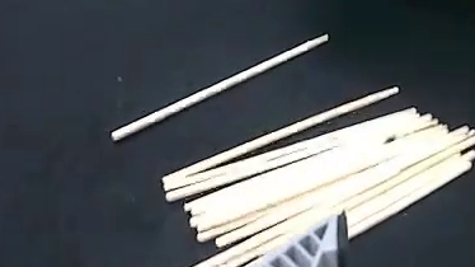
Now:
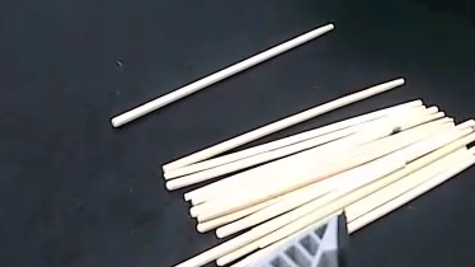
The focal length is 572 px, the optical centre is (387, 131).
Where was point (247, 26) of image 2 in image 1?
[243, 38]
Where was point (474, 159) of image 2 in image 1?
[468, 165]
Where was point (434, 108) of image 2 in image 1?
[429, 116]
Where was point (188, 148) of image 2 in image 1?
[187, 159]
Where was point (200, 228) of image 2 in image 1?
[199, 238]
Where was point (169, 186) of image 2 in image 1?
[169, 197]
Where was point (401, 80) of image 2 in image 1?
[396, 89]
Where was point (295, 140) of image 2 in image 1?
[292, 150]
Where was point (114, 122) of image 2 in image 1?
[114, 136]
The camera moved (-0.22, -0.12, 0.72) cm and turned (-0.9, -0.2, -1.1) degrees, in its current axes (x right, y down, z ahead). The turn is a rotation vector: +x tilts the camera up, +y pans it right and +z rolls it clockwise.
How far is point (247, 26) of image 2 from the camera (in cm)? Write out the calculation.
Match in image 1: (243, 38)
Lens distortion: small
Without the rotation = (243, 38) rotated by (0.9, 0.2, 1.1) degrees = (247, 26)
Shift in x = 247 − 247 = 0 px, too small to triangulate
Depth ≈ 49.4 cm
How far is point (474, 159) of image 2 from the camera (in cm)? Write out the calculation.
Match in image 1: (468, 165)
Lens distortion: small
Without the rotation = (468, 165) rotated by (0.9, 0.2, 1.1) degrees = (469, 158)
Shift in x = 469 − 474 = -5 px, too small to triangulate
Depth ≈ 43.4 cm
